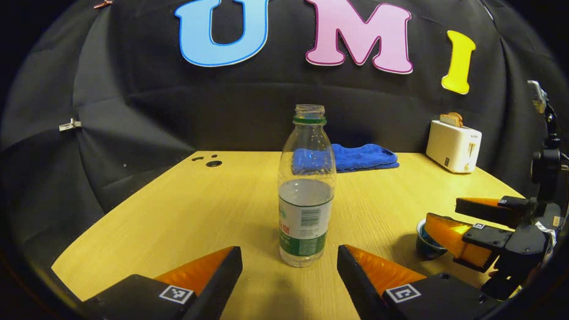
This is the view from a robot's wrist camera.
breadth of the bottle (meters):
0.057
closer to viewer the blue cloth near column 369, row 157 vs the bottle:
bottle
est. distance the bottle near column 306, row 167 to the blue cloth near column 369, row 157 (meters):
0.449
